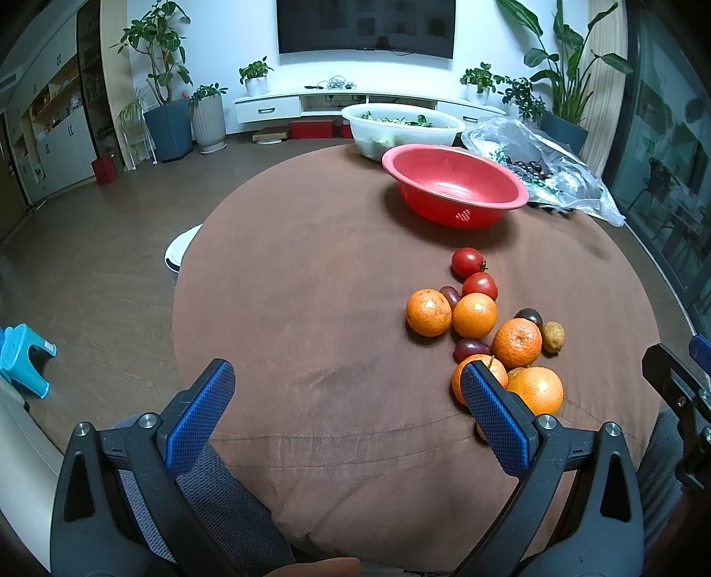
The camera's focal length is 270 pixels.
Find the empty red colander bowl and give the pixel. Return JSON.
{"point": [453, 184]}
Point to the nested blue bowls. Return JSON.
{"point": null}
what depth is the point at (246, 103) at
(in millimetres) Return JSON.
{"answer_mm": 1855}
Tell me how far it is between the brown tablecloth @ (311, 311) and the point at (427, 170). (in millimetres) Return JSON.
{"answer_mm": 330}
